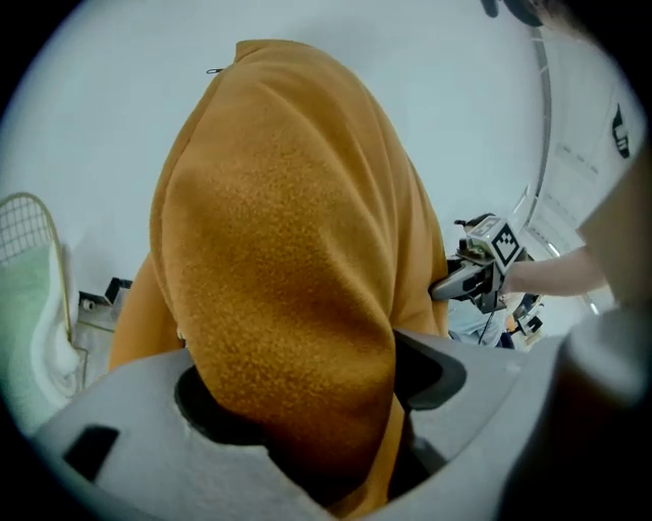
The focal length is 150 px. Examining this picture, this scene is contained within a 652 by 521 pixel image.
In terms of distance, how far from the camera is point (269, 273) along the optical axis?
56mm

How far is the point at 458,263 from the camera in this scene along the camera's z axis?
0.232 m

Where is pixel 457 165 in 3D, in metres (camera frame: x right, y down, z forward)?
(0.753, -0.536, 0.642)

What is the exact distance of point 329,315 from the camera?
6.2cm

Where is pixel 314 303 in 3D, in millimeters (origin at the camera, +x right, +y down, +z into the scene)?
(-5, 19, 61)

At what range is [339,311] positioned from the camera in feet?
0.208

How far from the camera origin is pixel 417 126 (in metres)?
0.452

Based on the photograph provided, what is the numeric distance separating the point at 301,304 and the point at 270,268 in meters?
0.019

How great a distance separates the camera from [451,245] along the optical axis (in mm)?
722

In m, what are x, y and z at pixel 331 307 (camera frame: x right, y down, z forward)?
(0.002, 0.021, 0.063)

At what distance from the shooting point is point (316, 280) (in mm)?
61

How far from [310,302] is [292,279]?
0.47 inches

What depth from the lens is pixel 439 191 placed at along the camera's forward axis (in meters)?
0.745

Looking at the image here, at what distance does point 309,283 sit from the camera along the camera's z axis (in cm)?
6.0
